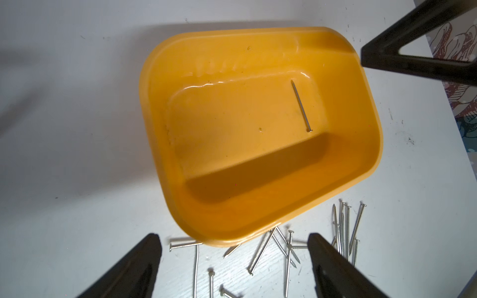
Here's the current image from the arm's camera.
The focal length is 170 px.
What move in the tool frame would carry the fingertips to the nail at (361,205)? 0.196 metres to the right, 0.107 metres down, 0.131 metres forward
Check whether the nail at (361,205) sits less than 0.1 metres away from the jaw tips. no
